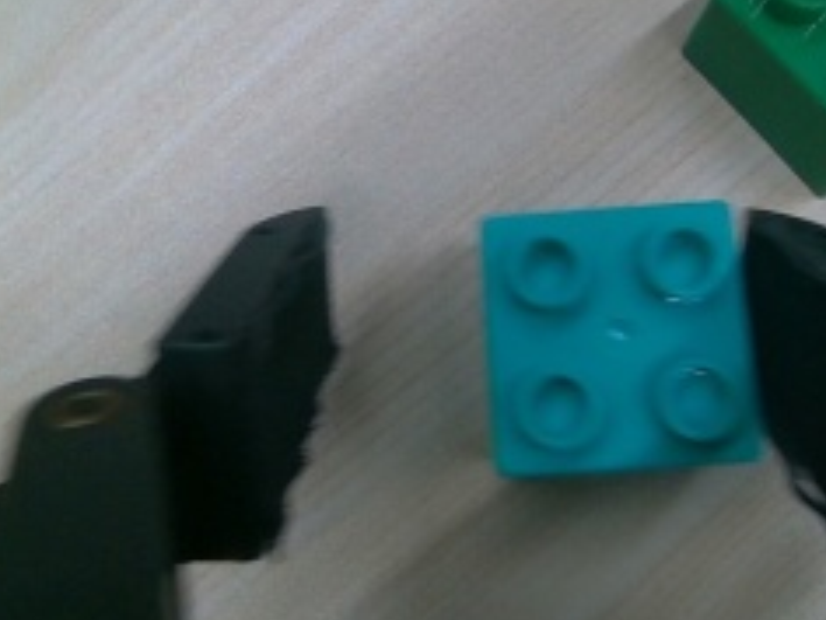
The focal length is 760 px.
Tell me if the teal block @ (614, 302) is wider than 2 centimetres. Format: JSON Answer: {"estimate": true}
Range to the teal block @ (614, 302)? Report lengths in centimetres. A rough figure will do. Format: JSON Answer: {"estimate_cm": 9}
